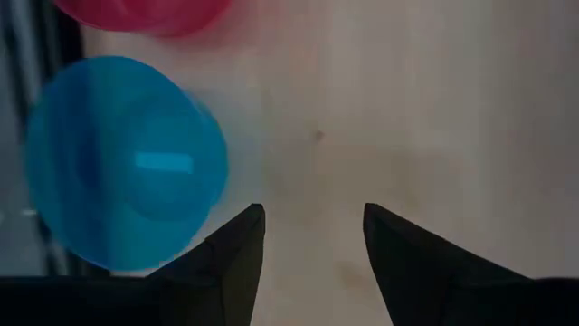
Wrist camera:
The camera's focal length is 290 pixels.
1. In the image, is the pink bowl at column 166, row 18 down or up with respect to the small blue bowl at column 128, row 150?
up
2. Left or right in the image: which way should the small blue bowl at column 128, row 150 be moved to line up with the gripper?
right
3. Right or left? Which way must the pink bowl at column 166, row 18 be moved for it to appear horizontally centred in the photo?
right
